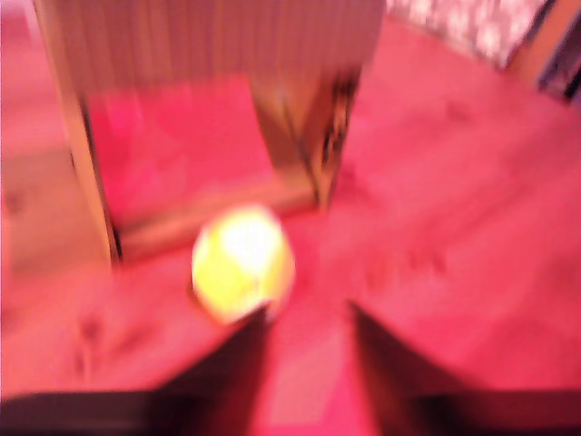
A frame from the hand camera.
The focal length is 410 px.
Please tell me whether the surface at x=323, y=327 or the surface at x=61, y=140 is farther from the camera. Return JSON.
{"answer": "surface at x=61, y=140"}

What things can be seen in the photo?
A wooden box-like structure with an opening, a round yellow object, a wooden surface in reddish light, a pale patterned thing in the top right corner, and two dark gripper fingers.

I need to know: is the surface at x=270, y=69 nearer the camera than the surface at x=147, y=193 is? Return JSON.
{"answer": true}

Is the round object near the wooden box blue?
No, the round object is yellow.

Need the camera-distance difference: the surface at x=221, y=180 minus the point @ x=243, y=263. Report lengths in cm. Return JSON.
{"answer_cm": 8.3}

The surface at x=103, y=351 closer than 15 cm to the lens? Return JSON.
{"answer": false}

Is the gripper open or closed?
The gripper is open, with a gap between its two dark fingers.

